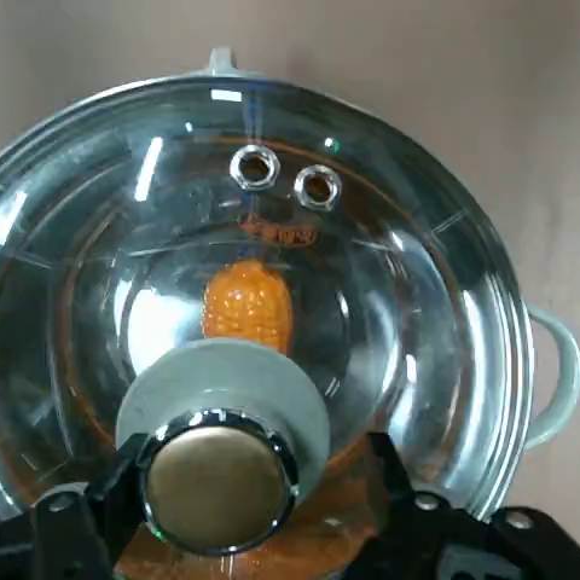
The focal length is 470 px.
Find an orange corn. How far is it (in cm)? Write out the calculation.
Pixel: (247, 301)
Endpoints: (206, 293), (291, 311)
Apparent size = sqrt((291 - 206)^2 + (311 - 293)^2) = 87 px
Physical size ≈ 3.9 cm
Depth = focal length * physical size / apparent size = 470 * 3.9 / 87 = 21.1 cm
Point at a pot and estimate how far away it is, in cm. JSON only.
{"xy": [70, 266], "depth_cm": 20.4}
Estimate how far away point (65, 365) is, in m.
0.218
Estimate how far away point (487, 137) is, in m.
0.302
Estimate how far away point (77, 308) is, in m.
0.217
